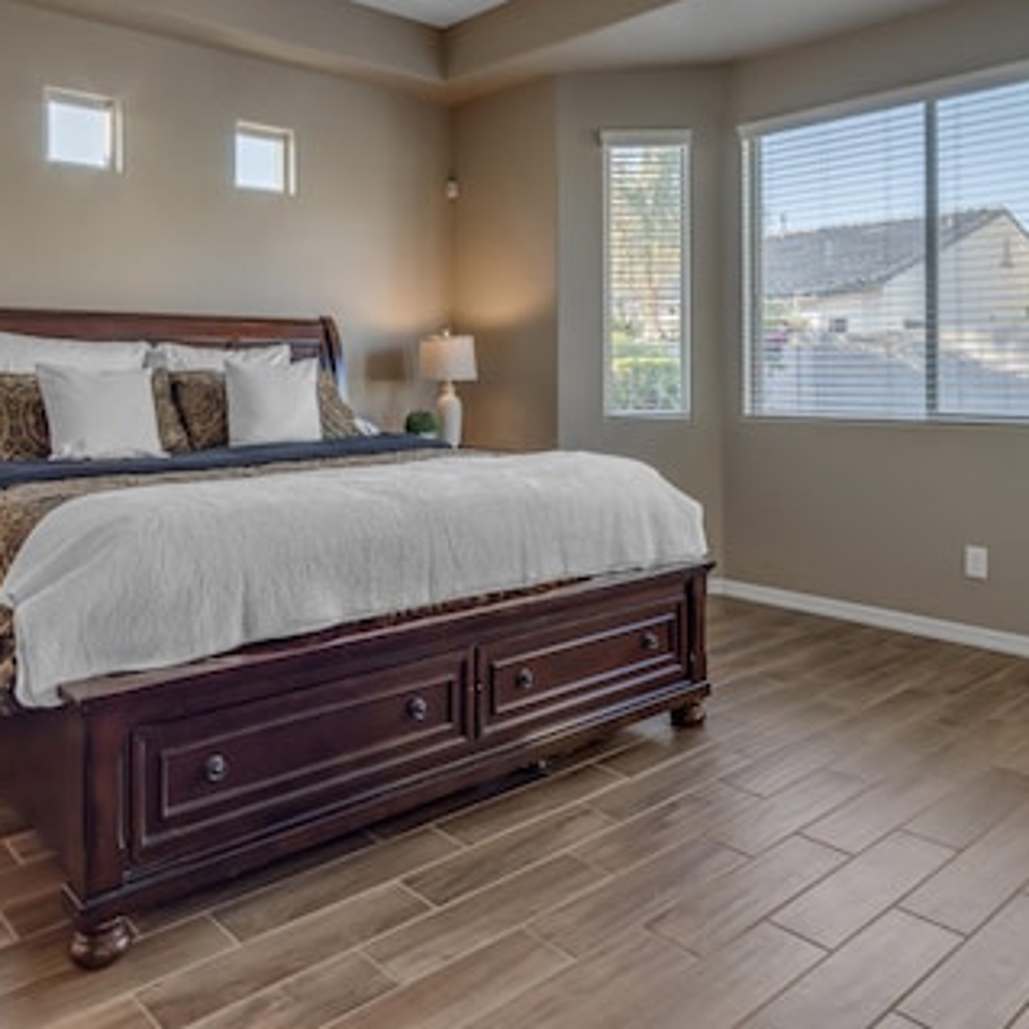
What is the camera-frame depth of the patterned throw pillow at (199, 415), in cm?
407.4
